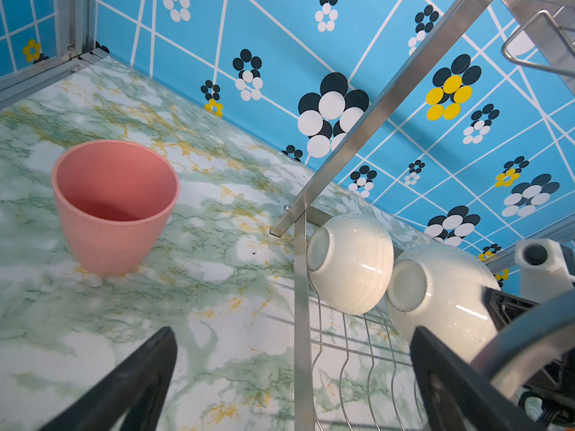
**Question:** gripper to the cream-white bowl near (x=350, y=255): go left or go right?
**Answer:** Right

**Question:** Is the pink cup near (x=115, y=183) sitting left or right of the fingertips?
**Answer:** Left

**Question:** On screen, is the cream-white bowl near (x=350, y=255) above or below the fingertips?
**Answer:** Above

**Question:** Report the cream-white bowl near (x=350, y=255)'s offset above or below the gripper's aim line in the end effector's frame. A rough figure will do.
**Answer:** 0.09 metres down

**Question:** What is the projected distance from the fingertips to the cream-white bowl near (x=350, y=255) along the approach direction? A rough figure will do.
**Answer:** 0.16 metres

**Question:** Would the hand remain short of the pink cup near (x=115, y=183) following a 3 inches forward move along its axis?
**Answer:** Yes

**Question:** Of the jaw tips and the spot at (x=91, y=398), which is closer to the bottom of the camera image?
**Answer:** The spot at (x=91, y=398)

